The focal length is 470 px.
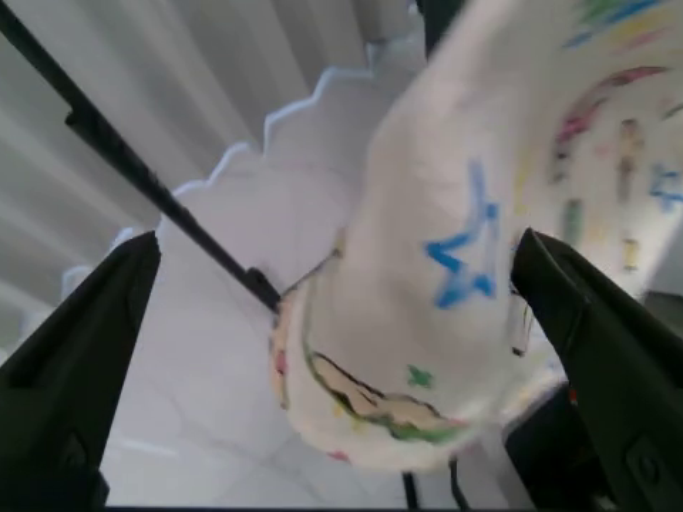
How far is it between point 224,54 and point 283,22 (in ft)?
0.63

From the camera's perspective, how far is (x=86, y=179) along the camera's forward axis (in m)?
1.17

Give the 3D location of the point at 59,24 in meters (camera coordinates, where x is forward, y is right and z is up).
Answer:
(0.925, -0.599, 0.493)

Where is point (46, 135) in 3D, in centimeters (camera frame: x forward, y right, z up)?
(103.9, -70.4, 28.8)

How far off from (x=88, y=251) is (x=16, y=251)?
0.19 metres

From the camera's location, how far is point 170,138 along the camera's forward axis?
1.27 metres

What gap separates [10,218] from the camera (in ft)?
3.67

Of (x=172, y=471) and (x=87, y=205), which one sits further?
(x=87, y=205)

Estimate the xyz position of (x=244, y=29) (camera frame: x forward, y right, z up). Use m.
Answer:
(1.190, -0.255, 0.595)

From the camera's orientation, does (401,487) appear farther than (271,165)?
No

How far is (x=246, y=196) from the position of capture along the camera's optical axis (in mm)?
1358

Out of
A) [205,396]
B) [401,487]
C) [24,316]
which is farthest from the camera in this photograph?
[24,316]

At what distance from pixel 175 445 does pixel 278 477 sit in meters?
0.27

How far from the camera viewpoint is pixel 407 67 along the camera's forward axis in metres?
1.45

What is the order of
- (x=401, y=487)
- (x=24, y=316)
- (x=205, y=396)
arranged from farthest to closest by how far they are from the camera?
(x=24, y=316), (x=205, y=396), (x=401, y=487)

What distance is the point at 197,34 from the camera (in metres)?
1.11

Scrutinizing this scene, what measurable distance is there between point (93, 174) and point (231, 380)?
0.66m

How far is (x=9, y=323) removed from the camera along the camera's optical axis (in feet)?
4.18

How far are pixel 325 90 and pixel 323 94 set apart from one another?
0.060 ft

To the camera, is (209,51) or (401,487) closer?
(401,487)

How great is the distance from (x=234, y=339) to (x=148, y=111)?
0.64 meters

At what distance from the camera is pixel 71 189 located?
47.02 inches

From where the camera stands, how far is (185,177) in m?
1.40
